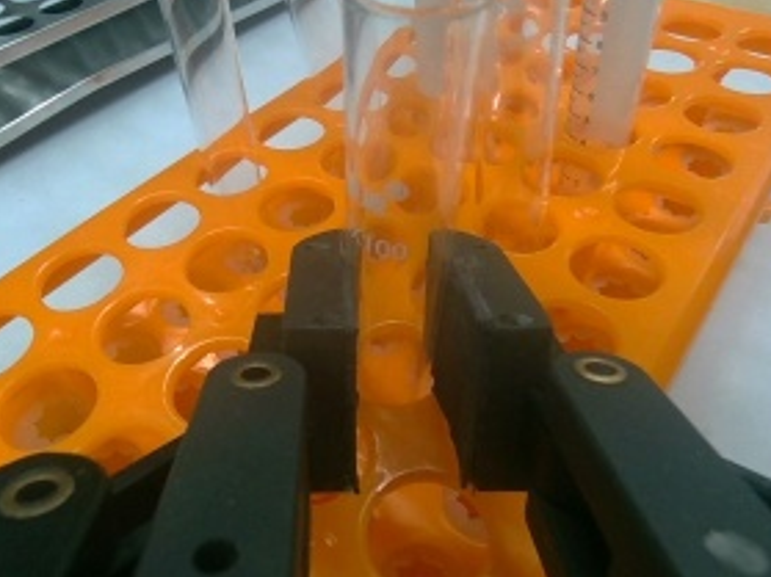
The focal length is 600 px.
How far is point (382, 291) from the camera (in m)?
0.085
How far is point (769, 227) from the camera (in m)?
0.194
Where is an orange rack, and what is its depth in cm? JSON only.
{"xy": [62, 365], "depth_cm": 11.3}
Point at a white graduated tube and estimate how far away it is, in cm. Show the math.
Pixel: (606, 62)
Endpoints: (578, 41), (649, 55)
Apparent size = sqrt((649 - 578)**2 + (55 - 41)**2) = 72 px
Real size ~ 1.6 cm
Distance = focal length * real size / apparent size = 600 * 1.6 / 72 = 13.3 cm
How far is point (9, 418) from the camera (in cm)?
10.8
